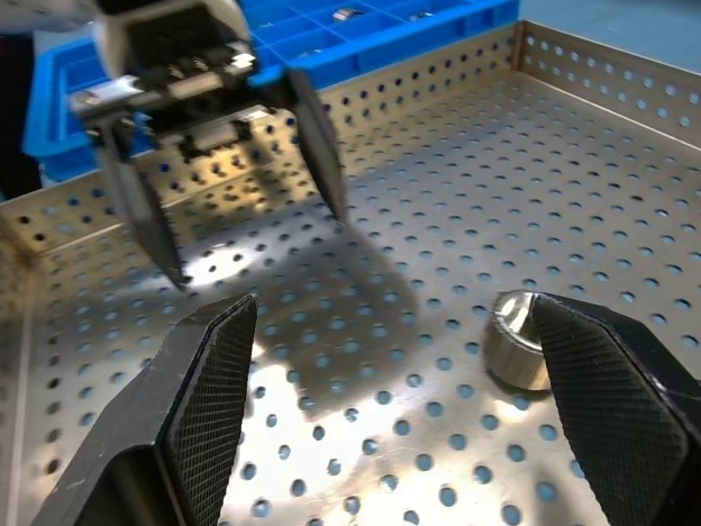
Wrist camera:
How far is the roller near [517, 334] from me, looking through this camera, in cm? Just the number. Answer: 16.1
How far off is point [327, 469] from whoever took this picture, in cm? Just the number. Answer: 16.7
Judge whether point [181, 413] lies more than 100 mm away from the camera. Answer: No.
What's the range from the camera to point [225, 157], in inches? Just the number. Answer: 11.7
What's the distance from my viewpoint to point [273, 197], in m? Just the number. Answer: 0.288
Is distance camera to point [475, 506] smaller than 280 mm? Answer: Yes.
